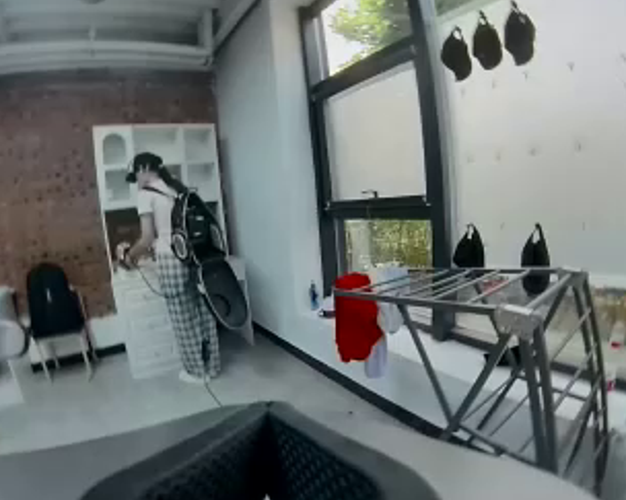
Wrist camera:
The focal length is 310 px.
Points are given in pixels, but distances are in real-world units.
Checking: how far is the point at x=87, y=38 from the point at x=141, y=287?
They're about 7.3 feet apart.
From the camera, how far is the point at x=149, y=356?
Close to 6.5 feet.
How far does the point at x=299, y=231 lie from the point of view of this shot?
Somewhere near 7.0 feet.
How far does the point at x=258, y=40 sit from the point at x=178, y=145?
They're about 3.4 feet apart.
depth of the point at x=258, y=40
The depth is 6.6 feet.
